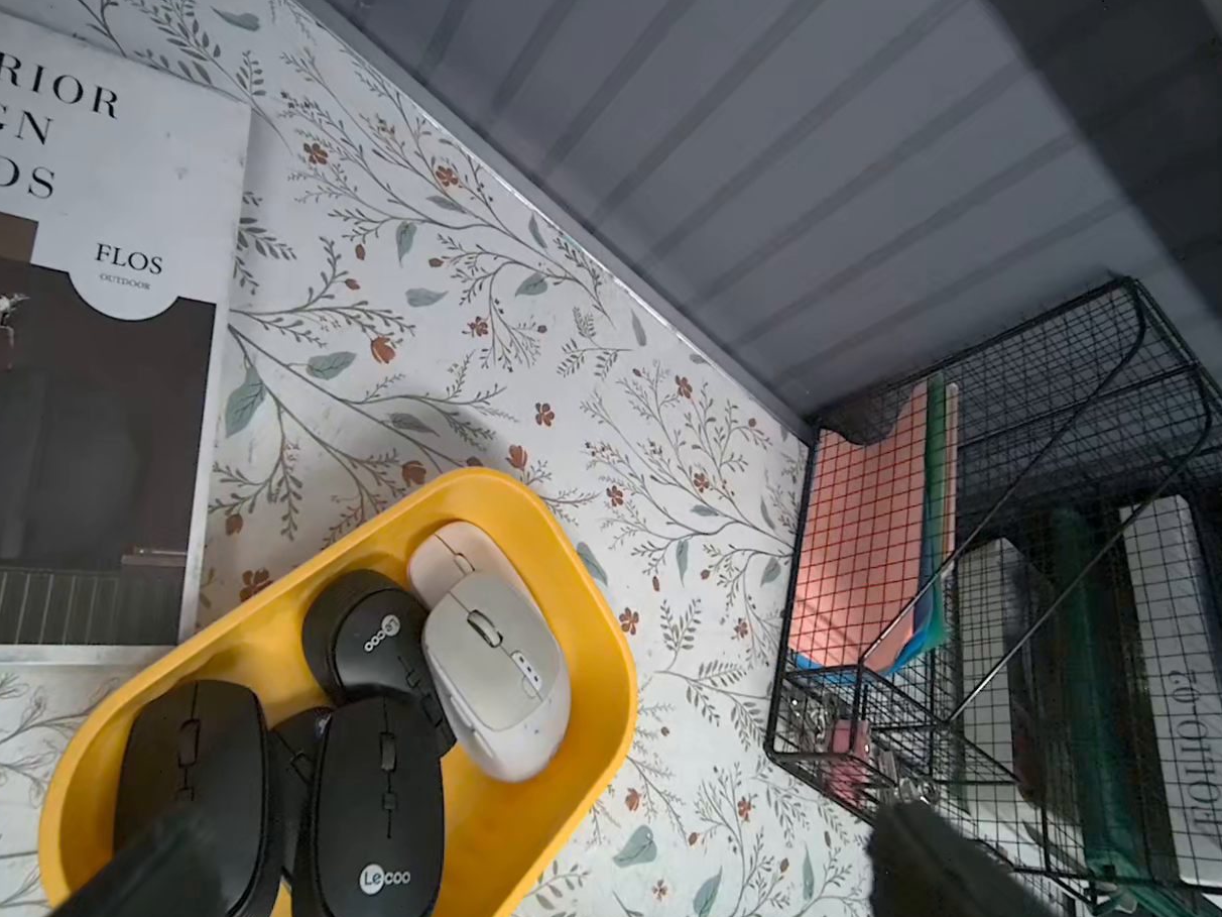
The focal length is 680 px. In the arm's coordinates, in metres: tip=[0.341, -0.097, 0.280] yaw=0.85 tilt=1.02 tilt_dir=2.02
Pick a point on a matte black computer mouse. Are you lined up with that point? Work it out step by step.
Matte black computer mouse: pixel (361, 637)
Going straight down, the gripper lands at: (237, 807)
Error right in the image ≈ 0.046 m
Error up in the image ≈ 0.067 m
Image right, in the arm's axes = (cos(yaw), sin(yaw)) = (cos(0.85), sin(0.85)) = (0.660, 0.751)
Image up, in the arm's axes = (-sin(yaw), cos(yaw)) = (-0.751, 0.660)
Move = error right × image right + error up × image up = 0.046 × (0.660, 0.751) + 0.067 × (-0.751, 0.660) = (-0.020, 0.079) m
Target = tip + move = (0.341, -0.097) + (-0.020, 0.079) = (0.321, -0.018) m
Length of the move = √((-0.020)² + 0.079²) = 0.081 m
Lined up (within 0.02 m)? 0.081 ≥ 0.02, so no
